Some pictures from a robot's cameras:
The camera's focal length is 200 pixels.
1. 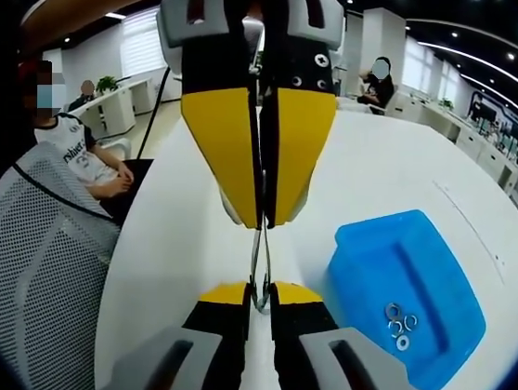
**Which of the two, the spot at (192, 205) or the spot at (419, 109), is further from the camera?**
The spot at (419, 109)

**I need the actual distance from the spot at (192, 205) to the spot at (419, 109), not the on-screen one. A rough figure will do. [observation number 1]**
3221 millimetres

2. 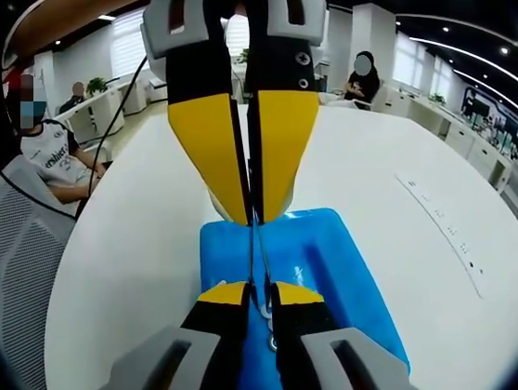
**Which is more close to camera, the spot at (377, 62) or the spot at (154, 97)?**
The spot at (377, 62)

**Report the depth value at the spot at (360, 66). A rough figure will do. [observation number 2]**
1572 millimetres

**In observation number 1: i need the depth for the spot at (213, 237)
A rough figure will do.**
207 millimetres

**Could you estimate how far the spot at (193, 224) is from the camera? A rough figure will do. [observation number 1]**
219 millimetres

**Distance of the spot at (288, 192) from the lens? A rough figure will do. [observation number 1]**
64 millimetres

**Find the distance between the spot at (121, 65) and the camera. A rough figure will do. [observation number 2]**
2832 millimetres

